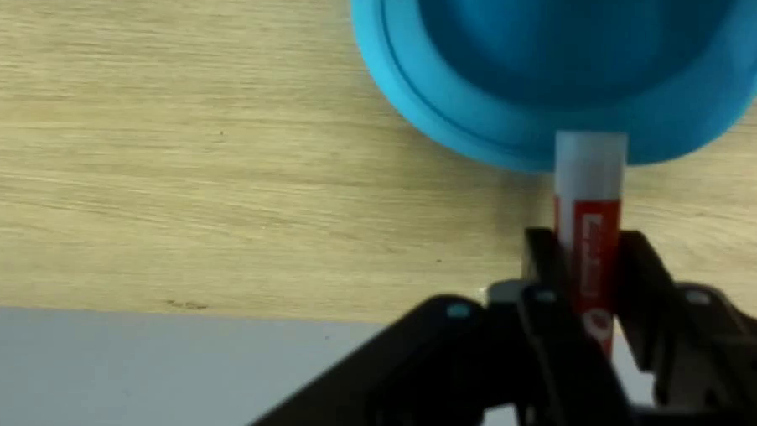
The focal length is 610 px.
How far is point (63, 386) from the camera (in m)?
0.746
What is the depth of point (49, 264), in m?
0.360
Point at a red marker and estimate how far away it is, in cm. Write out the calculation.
Position in the image: (593, 152)
Edges: (559, 242), (618, 244)
Span in the image = √((618 - 559)² + (244 - 242)²) = 59 px
Actual span ≈ 1.5 cm
Depth = focal length · actual span / span in the image = 610 · 1.5 / 59 = 15.5 cm
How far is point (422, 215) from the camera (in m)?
0.317
